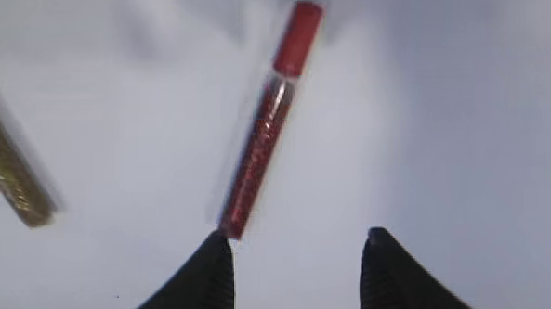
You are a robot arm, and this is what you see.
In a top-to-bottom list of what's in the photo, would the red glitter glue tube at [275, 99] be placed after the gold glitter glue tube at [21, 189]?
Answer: No
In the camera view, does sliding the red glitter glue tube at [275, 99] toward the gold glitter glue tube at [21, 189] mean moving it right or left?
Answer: Left
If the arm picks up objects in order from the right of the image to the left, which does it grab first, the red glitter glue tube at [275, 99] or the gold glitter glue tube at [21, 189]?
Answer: The red glitter glue tube
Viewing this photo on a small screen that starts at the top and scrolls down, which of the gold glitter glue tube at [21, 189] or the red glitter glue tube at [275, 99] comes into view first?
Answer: The red glitter glue tube
